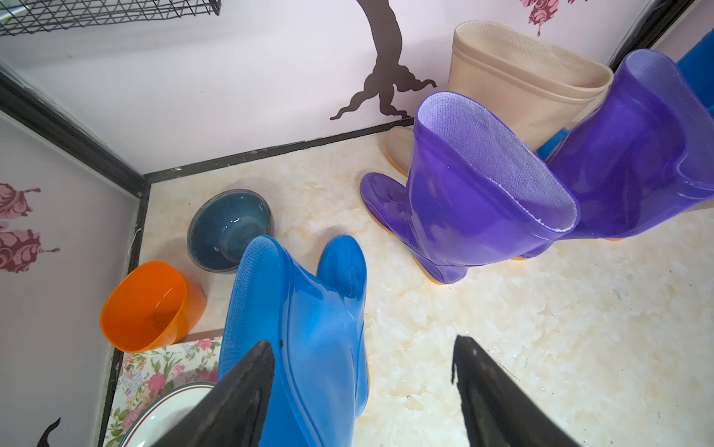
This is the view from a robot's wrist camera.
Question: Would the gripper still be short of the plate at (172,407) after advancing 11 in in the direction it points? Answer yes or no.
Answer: no

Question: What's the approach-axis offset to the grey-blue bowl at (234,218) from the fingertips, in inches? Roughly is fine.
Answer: 14 in

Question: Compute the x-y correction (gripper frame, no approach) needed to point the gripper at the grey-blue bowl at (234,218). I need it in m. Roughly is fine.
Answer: left: 0.24 m; down: 0.13 m

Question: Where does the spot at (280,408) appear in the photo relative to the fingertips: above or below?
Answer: below

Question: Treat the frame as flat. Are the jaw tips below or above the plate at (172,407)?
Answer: above

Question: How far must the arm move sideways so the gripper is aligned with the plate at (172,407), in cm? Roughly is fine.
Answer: left: 27 cm

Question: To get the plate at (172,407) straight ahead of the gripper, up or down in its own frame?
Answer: down

